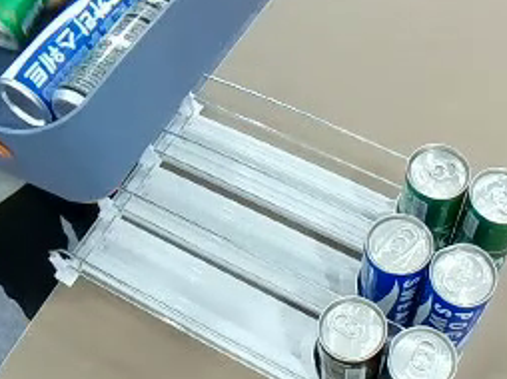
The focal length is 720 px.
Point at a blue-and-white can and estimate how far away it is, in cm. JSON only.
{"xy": [400, 240], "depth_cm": 52.6}
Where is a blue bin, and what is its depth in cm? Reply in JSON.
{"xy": [80, 154], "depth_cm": 46.8}
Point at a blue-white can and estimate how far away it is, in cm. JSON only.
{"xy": [62, 44], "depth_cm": 49.2}
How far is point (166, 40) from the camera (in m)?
0.481
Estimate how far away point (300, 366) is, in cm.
63.4
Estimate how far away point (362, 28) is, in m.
0.796
